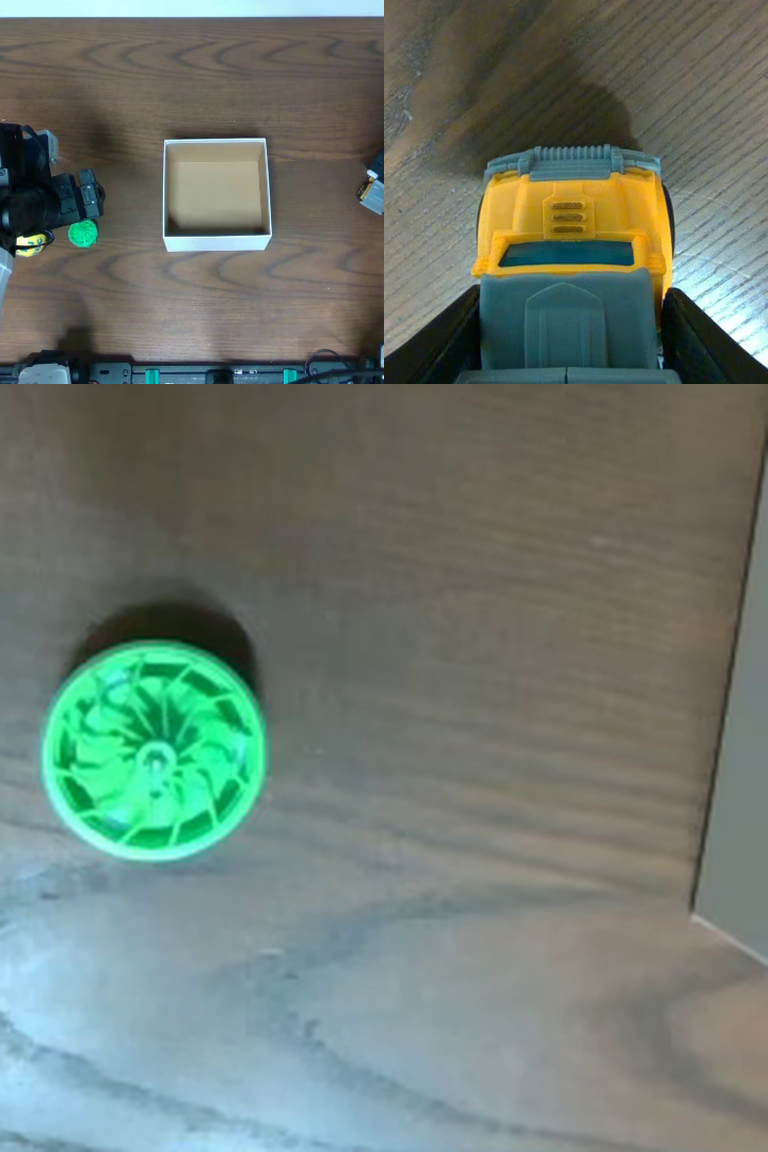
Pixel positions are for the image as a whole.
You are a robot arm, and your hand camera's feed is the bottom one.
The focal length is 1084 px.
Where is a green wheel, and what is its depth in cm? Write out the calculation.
Pixel: (158, 755)
Opposite edges: (41, 751), (267, 751)
Span in pixels = 267 - 41 = 226 px
Real span ≈ 5.1 cm
Depth = focal length * real span / span in pixels = 1084 * 5.1 / 226 = 24.5 cm
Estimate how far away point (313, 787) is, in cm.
28.8
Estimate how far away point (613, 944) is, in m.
0.316
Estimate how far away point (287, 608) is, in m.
0.282
